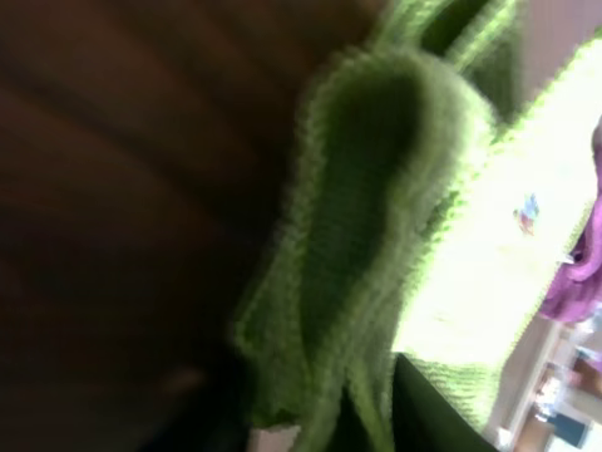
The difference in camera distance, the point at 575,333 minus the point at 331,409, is 1063 millimeters.
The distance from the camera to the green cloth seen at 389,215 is 72 millimeters.
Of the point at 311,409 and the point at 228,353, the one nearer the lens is the point at 311,409.
